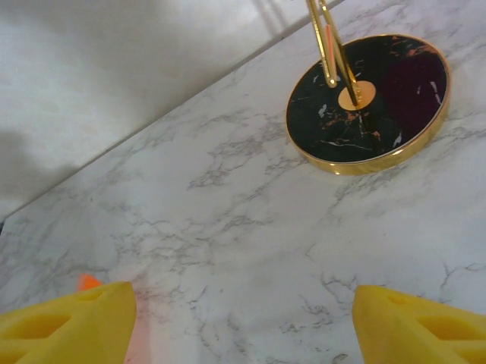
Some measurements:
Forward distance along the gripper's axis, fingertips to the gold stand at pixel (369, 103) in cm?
21.9 cm
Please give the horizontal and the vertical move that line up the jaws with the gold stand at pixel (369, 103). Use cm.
11.7 cm to the right / 2.5 cm up
